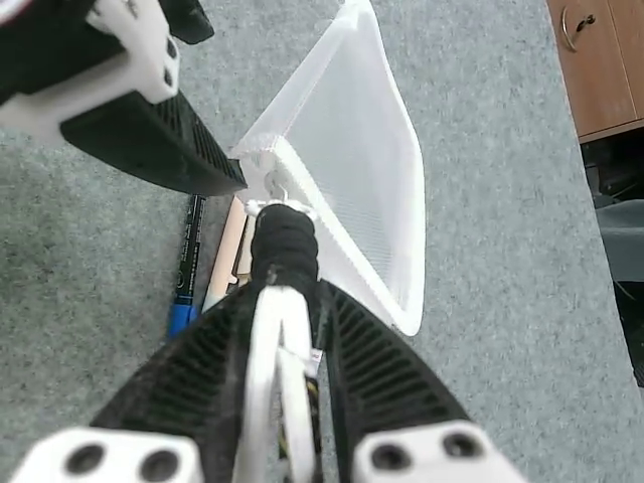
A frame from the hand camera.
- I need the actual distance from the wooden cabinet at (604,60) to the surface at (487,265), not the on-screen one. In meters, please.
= 0.862
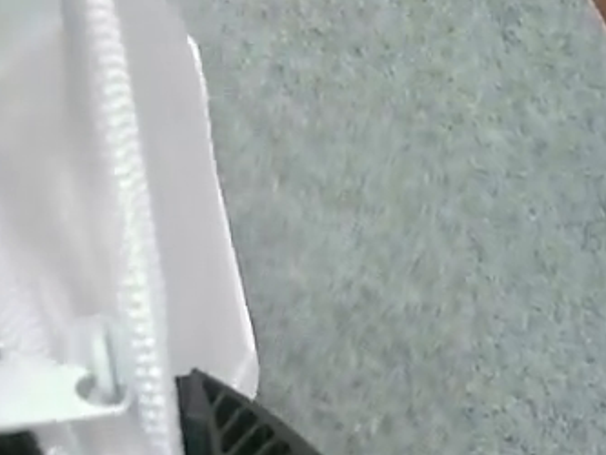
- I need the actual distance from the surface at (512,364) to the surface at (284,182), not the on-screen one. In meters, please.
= 0.125
